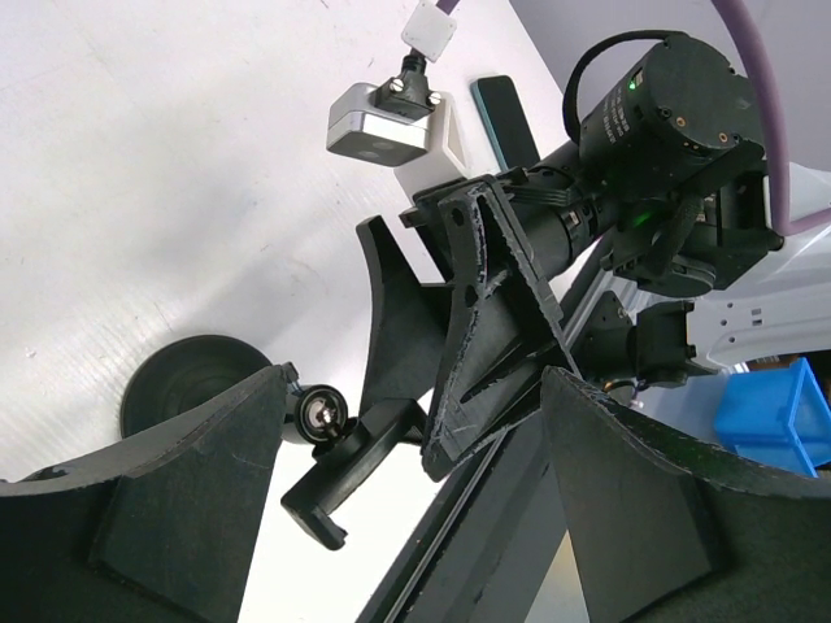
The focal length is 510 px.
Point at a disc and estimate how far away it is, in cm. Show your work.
Location: (191, 370)
Opposite edges: (123, 403), (249, 345)
Apparent span = √((249 − 123)² + (403 − 345)²) = 139 px
Actual span ≈ 9.0 cm
Distance = focal length × actual span / apparent span = 510 × 9.0 / 139 = 33.0 cm
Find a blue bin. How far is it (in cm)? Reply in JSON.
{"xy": [774, 414], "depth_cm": 75.8}
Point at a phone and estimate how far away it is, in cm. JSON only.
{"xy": [500, 110], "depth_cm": 60.9}
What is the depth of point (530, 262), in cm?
21.2
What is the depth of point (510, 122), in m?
0.618
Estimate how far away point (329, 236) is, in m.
0.446
